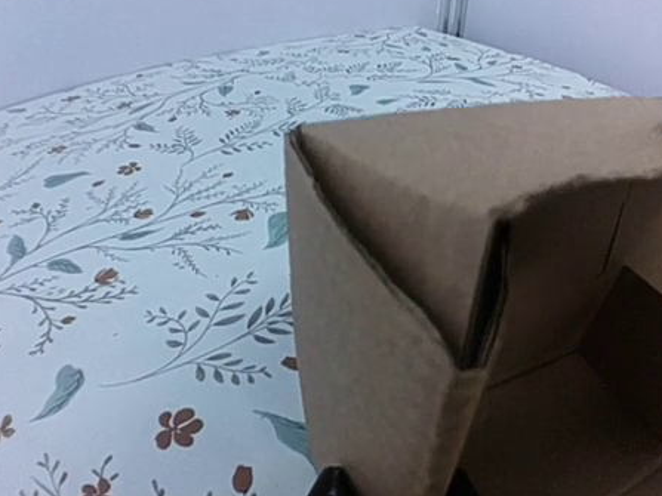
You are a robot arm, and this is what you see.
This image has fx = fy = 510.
Operator: If this photo were flipped horizontally, which side would the paper box located at 447,335 be on, left or right?
Robot: left
Operator: Would shoving the paper box located at 447,335 rightward bring it closer to the middle of the picture?
Robot: no
Operator: If the hand sits mid-frame, which side of it, left or right, has less room to spare because of the flowered table cover located at 116,441?
Robot: left
